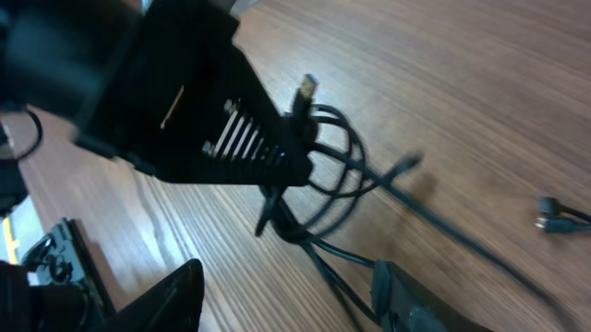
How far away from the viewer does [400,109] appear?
1.230 feet

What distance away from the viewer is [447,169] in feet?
1.09

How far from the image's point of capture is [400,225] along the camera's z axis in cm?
32.8

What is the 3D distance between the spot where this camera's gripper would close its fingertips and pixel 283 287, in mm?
270

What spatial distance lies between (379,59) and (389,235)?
23.7 cm

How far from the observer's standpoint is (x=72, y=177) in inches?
20.31

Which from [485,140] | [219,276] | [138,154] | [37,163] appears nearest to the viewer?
[138,154]

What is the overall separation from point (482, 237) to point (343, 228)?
0.14m

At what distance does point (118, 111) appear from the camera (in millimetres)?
91

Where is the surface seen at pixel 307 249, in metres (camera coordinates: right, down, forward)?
(0.018, 0.098, 0.349)

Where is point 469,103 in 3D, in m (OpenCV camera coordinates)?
(0.209, -0.073, 0.351)

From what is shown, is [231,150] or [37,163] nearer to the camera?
[231,150]

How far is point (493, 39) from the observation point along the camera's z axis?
1.211ft

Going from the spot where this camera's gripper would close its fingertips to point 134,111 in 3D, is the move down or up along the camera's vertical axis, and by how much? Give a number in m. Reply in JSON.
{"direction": "up", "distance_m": 0.052}

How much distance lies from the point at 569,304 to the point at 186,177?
0.34 meters

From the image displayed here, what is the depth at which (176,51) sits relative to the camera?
9.9cm

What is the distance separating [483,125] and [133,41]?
1.191 feet

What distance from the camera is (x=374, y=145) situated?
369 millimetres

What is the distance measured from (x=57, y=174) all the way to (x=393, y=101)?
1.896ft

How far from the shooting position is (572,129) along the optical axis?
1.015ft

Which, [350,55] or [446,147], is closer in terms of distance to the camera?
[446,147]

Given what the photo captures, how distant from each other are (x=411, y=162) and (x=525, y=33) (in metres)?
0.21

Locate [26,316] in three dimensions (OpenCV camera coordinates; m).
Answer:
(-0.282, 0.161, 0.315)

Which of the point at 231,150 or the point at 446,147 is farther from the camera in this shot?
the point at 446,147

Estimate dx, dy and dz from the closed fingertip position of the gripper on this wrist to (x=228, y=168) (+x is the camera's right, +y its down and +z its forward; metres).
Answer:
(-0.029, -0.033, 0.042)

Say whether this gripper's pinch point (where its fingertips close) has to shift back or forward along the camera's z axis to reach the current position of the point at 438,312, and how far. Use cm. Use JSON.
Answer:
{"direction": "back", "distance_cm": 3.3}

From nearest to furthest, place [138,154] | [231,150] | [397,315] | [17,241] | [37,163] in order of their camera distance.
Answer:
[397,315], [138,154], [231,150], [37,163], [17,241]
